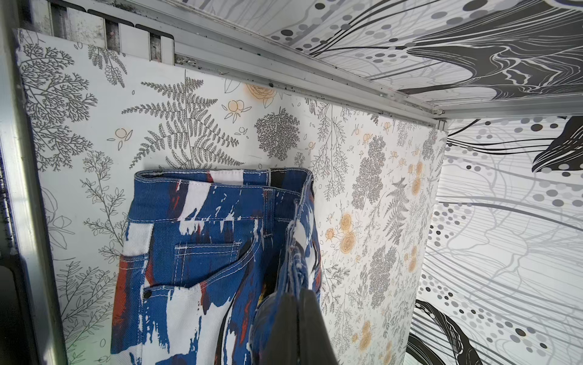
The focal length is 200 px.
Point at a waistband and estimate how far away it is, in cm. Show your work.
Location: (177, 195)
Edge pixels: (219, 170), (220, 220)
Size in the image = √((220 - 219)² + (220 - 170)²) = 50 px
Actual size ≈ 5.3 cm
Distance from the camera = focal length × actual size / size in the image = 200 × 5.3 / 50 = 21.2 cm
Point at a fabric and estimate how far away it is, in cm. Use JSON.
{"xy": [217, 236], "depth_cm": 23.6}
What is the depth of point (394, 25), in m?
0.23
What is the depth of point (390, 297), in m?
0.51
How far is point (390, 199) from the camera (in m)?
0.43
